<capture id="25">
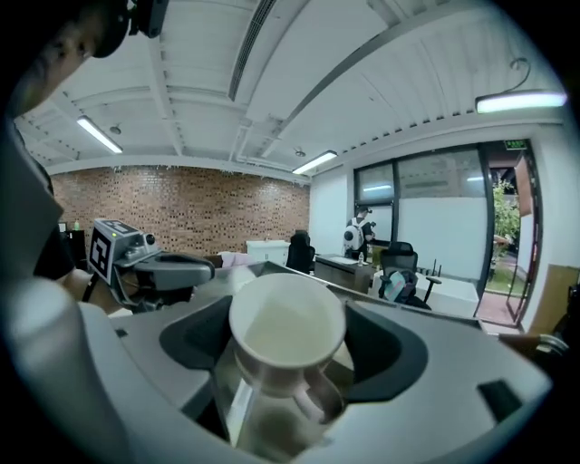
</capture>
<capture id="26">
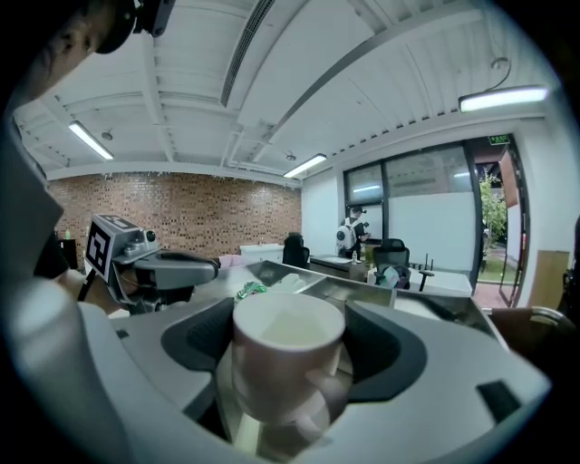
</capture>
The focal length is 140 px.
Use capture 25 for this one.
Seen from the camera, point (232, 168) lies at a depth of 2.95 metres.
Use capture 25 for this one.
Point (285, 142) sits 2.58 metres from the camera.
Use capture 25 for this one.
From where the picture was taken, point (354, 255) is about 2.16 metres away.
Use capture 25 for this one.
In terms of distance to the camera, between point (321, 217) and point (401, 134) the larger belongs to point (321, 217).
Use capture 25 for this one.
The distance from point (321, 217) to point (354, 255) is 1.74 metres.
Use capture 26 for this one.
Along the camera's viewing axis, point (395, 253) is 1.54 metres out.
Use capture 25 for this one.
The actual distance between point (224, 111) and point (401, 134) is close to 3.01 metres.
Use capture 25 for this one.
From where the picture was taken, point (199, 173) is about 2.70 metres away.
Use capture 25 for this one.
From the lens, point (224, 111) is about 1.62 metres away.
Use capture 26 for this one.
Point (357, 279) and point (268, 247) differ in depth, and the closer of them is point (357, 279).
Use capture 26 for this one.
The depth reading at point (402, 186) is 2.14 metres.
